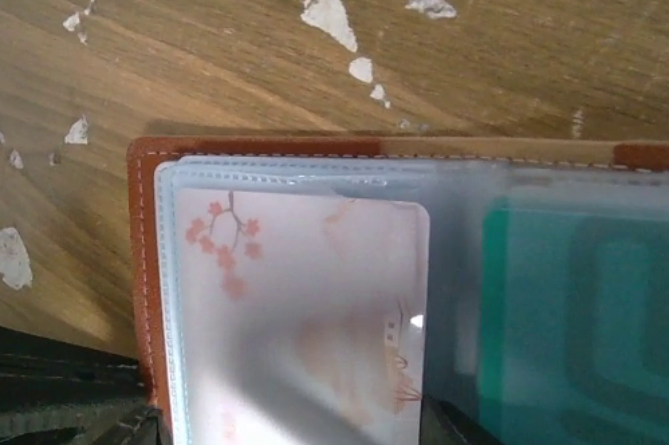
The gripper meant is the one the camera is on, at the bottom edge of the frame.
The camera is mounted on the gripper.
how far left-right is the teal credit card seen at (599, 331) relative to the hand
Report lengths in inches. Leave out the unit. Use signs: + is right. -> 1.8
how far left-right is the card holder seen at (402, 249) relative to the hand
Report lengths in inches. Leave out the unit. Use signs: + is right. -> 0.7
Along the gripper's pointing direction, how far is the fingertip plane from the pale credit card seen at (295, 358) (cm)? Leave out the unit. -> 1.2
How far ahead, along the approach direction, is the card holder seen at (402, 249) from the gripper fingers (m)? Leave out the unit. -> 0.009
